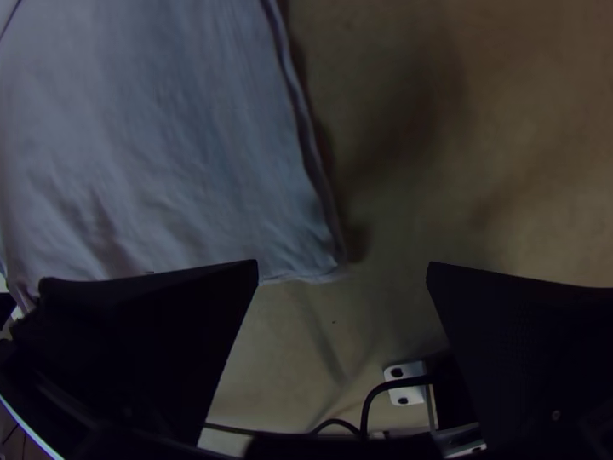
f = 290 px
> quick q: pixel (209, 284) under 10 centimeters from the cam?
Yep.
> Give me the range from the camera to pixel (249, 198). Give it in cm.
13.2 centimeters.
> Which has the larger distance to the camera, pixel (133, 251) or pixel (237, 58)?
Pixel (133, 251).
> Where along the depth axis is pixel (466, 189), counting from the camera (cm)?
11.2 centimeters.
